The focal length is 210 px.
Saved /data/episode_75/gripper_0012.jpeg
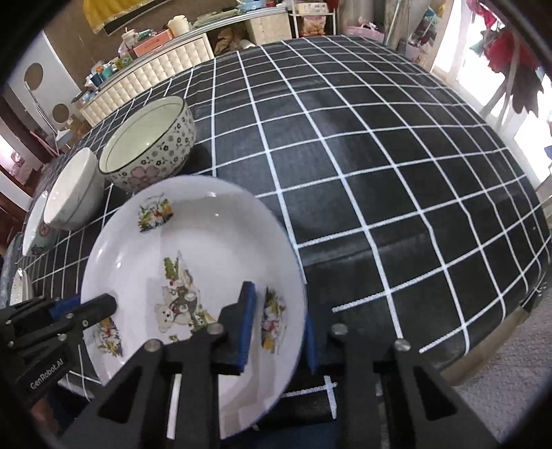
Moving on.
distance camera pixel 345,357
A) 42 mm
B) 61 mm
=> B
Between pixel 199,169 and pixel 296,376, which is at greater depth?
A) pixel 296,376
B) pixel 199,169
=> B
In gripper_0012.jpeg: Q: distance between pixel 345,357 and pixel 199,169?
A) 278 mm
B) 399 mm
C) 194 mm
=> C
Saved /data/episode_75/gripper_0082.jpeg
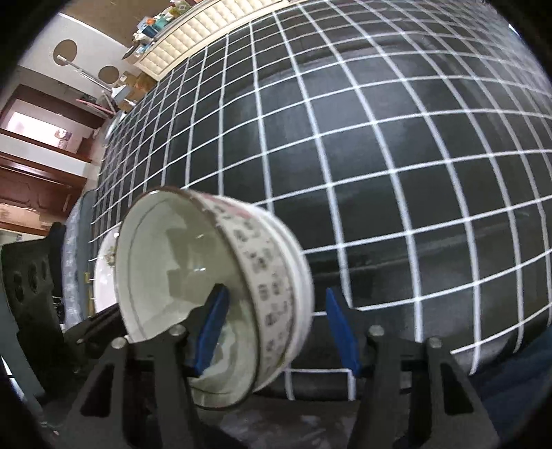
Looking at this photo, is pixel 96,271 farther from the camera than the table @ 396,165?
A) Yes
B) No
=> A
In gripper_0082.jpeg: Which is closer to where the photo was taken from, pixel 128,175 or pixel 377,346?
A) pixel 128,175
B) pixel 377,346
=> B
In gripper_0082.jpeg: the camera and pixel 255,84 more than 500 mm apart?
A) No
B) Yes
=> A
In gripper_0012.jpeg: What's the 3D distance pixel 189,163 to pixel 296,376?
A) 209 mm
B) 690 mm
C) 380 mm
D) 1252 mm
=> A
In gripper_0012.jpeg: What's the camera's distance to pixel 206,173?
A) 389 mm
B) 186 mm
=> B
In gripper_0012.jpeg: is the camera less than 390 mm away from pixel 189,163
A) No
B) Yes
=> B
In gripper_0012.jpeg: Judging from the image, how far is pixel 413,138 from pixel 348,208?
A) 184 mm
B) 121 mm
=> B
